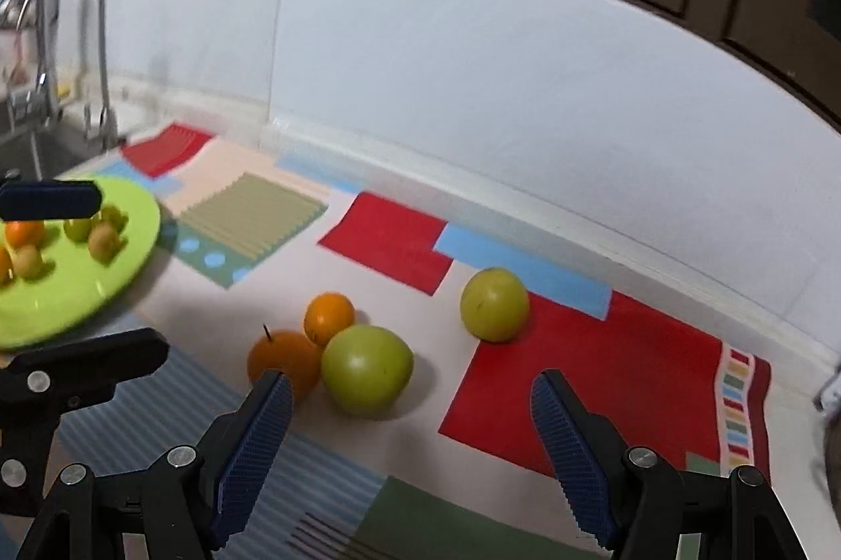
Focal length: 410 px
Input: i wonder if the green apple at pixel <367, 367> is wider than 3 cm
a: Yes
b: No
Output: a
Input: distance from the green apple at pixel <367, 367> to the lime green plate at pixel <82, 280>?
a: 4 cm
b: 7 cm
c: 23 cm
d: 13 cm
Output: c
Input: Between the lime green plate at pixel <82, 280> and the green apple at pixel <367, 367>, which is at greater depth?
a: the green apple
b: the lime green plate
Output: b
